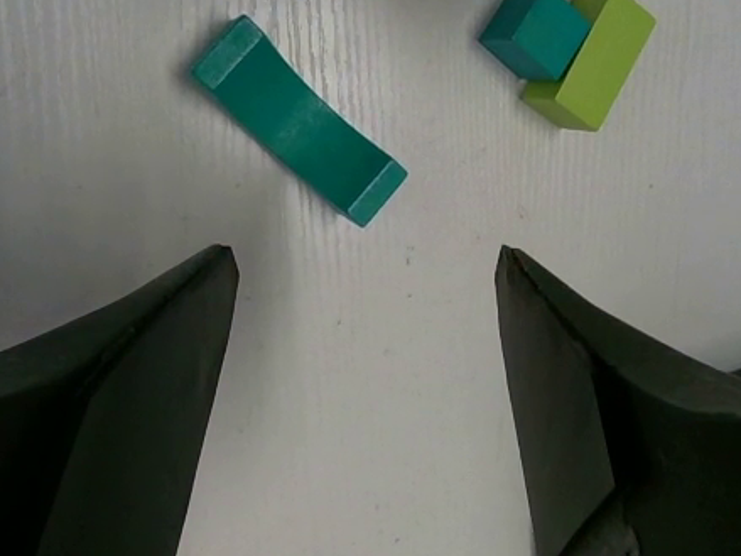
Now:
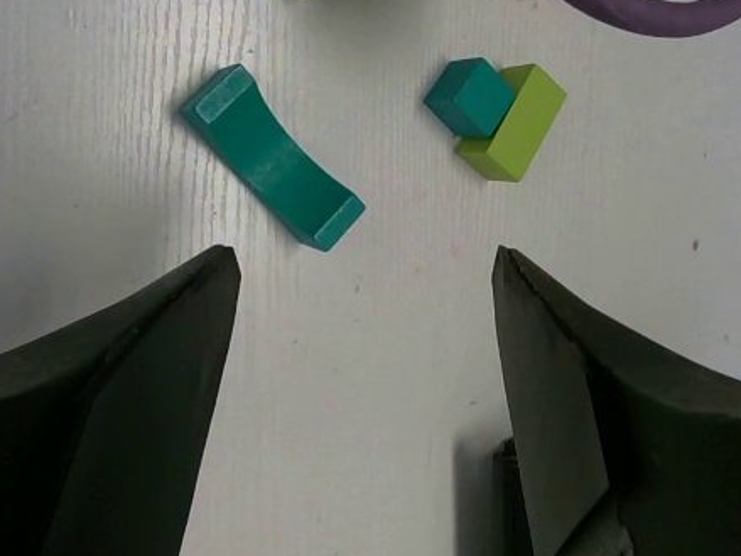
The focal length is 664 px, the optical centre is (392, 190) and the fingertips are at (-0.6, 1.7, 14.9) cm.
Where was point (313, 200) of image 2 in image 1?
[346, 167]
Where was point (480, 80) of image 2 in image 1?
[544, 11]
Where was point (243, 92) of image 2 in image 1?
[252, 48]
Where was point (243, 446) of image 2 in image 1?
[289, 433]
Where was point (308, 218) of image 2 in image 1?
[342, 188]
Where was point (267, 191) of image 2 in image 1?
[294, 160]
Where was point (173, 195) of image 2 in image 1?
[188, 168]
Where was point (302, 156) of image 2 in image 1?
[333, 117]
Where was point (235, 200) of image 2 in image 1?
[260, 170]
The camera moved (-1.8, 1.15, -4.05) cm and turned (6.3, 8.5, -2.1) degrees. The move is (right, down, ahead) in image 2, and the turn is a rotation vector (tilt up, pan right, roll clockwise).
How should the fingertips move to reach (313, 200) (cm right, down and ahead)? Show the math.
Same point in image 1: (346, 167)
Lens distortion: small
Corrected for the turn = (346, 167) rotated by (-6.3, -8.5, 2.1) degrees = (245, 237)
Shift in x = 245 - 313 = -68 px
Pixels from centre = 245 - 392 = -147 px
Depth = (focal length * move right - pixels from centre * move ahead) / shift = (664 * (-1.8) - (-147) * (-4.05)) / (-68) = (-1195.2 - 595.35) / (-68) = -1790.55 / (-68) = 26.3 cm
Right of the camera = (x - centre x) * depth / focal length = (313 - 392) * 26.3 / 664 = -3.1 cm
Down from the camera = (y - centre y) * depth / focal length = (200 - 190) * 26.3 / 664 = 0.4 cm
From the fingertips = (right, down, depth) - fingertips = (-3.1, 0.4, 26.3) - (-0.6, 1.7, 14.9) = (-2.5, -1.3, 11.4) cm
Between the fingers? no
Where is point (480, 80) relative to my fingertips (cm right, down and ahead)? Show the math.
Same point in image 1: (544, 11)
Lens distortion: small
Corrected for the turn = (544, 11) rotated by (-6.3, -8.5, 2.1) degrees = (446, 94)
Shift in x = 446 - 480 = -34 px
Pixels from centre = 446 - 392 = 54 px
Depth = (focal length * move right - pixels from centre * move ahead) / shift = (664 * (-1.8) - 54 * (-4.05)) / (-34) = (-1195.2 - (-218.7)) / (-34) = -976.5 / (-34) = 28.7 cm
Right of the camera = (x - centre x) * depth / focal length = (480 - 392) * 28.7 / 664 = 3.8 cm
Down from the camera = (y - centre y) * depth / focal length = (80 - 190) * 28.7 / 664 = -4.8 cm
From the fingertips = (right, down, depth) - fingertips = (3.8, -4.8, 28.7) - (-0.6, 1.7, 14.9) = (4.4, -6.5, 13.8) cm
Between the fingers? no
